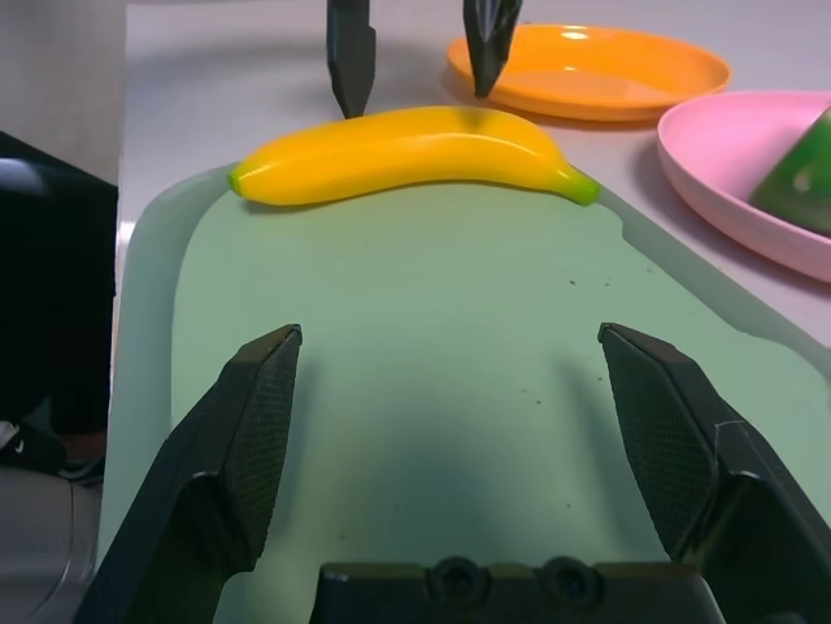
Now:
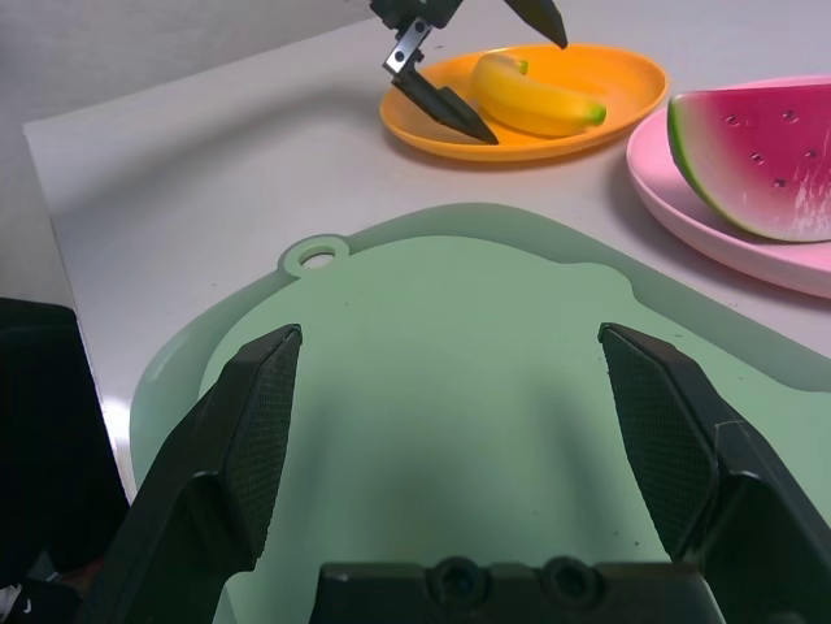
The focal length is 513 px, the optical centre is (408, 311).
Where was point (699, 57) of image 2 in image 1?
[776, 69]
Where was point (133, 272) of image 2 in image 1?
[174, 133]
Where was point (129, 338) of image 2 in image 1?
[153, 180]
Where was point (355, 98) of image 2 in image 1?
[426, 41]
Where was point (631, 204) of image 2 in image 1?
[653, 172]
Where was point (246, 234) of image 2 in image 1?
[285, 125]
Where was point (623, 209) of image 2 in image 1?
[644, 174]
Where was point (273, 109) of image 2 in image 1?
hidden
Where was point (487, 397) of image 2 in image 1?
[452, 285]
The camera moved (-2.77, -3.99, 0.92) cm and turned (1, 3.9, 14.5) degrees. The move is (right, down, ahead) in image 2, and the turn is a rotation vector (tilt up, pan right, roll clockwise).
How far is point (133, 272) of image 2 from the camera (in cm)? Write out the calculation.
Same point in image 1: (174, 133)
Lens distortion: small
With the camera's turn undone = (174, 133) rotated by (-1, -3.9, -14.5) degrees = (94, 207)
Disparity in y = 207 - 272 = -65 px
Pixels from centre = 207 - 311 = -104 px
Depth = (focal length * move down - pixels from centre * move ahead) / disparity = (513 * (-3.99) - (-104) * 0.92) / (-65) = (-2046.87 - (-95.68)) / (-65) = -1951.19 / (-65) = 30.0 cm
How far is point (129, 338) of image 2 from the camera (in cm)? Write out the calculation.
Same point in image 1: (153, 180)
Lens distortion: small
With the camera's turn undone = (153, 180) rotated by (-1, -3.9, -14.5) degrees = (84, 259)
Disparity in y = 259 - 338 = -79 px
Pixels from centre = 259 - 311 = -52 px
Depth = (focal length * move down - pixels from centre * move ahead) / disparity = (513 * (-3.99) - (-52) * 0.92) / (-79) = (-2046.87 - (-47.84)) / (-79) = -1999.03 / (-79) = 25.3 cm
